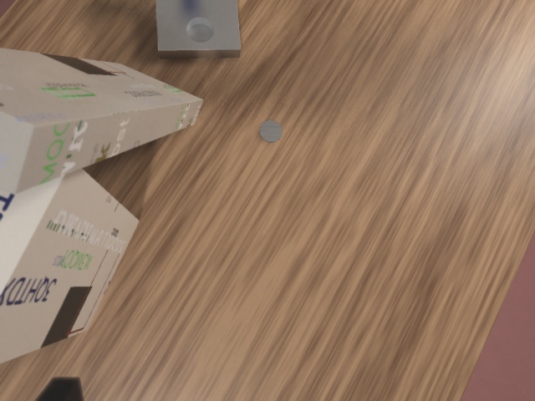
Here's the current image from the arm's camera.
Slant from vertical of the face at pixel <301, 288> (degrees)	90
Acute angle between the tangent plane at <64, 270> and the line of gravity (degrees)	0
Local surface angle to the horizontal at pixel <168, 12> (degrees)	0
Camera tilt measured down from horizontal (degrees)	77
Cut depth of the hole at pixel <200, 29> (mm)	10
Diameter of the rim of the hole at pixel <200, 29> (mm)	24
